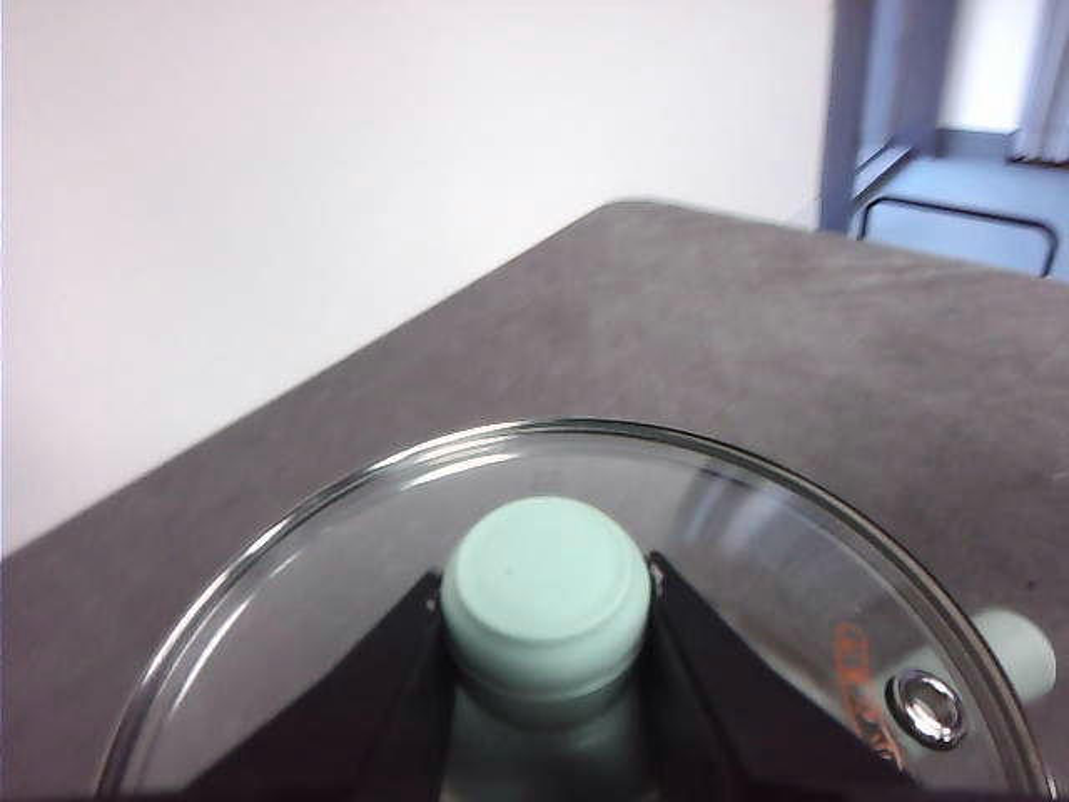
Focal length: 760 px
With x increasing to the right across the image, is the x-coordinate of the lid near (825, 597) less than that of the mint-green knob?
A: yes
B: no
B

Seen from the camera, does reaching the lid from its right put the hand between the mint-green knob and the lid?
A: yes
B: no
B

Using a depth slice that isolates whichever of the mint-green knob and the lid is nearer, would the slice contain the lid?
A: yes
B: no
B

